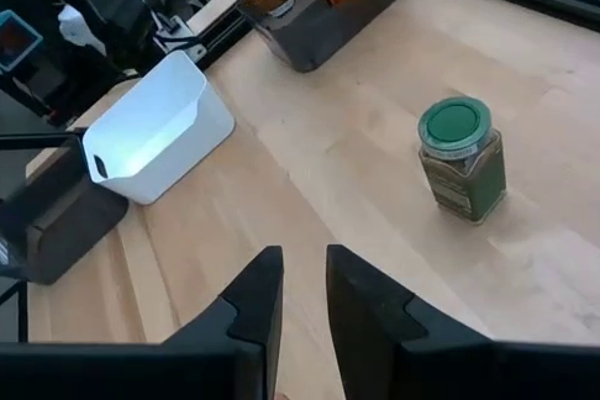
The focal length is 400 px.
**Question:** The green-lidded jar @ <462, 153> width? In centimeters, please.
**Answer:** 5.3

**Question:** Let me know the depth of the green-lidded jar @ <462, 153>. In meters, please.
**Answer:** 0.254

